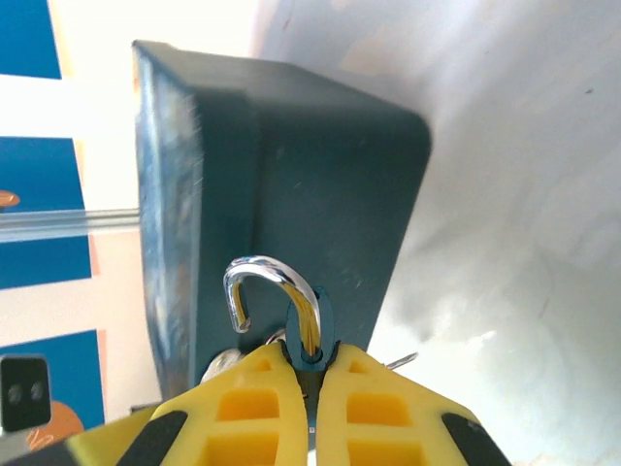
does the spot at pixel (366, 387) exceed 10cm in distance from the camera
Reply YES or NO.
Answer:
NO.
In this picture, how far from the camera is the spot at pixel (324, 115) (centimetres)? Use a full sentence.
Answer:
From the lens, the spot at pixel (324, 115) is about 10.2cm away.
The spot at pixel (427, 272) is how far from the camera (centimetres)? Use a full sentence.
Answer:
In this image, the depth of the spot at pixel (427, 272) is roughly 12.6cm.
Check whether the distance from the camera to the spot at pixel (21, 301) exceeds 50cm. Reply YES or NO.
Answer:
YES.
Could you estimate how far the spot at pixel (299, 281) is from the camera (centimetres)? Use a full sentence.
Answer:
Looking through the camera, the spot at pixel (299, 281) is about 7.6cm away.
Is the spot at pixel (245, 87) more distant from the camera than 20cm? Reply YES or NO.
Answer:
NO.
